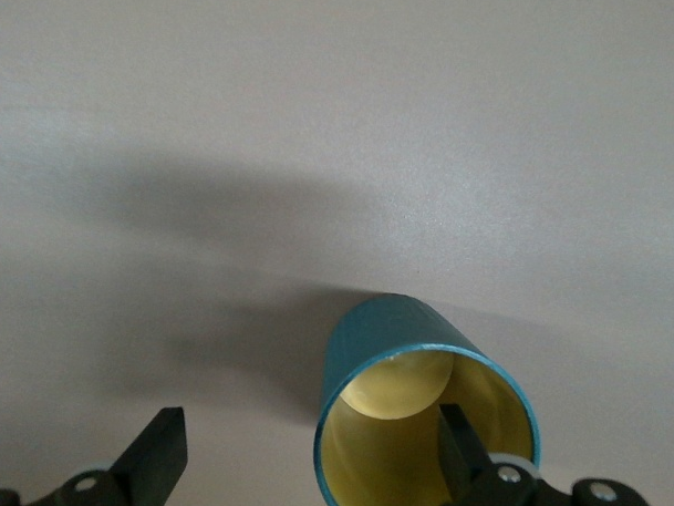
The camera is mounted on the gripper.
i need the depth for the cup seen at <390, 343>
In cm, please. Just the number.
16.1
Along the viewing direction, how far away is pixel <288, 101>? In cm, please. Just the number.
22.5
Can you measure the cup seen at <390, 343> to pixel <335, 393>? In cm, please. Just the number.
2.7
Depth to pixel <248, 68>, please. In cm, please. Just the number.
22.2
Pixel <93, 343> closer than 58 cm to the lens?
Yes
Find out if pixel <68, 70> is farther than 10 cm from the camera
Yes
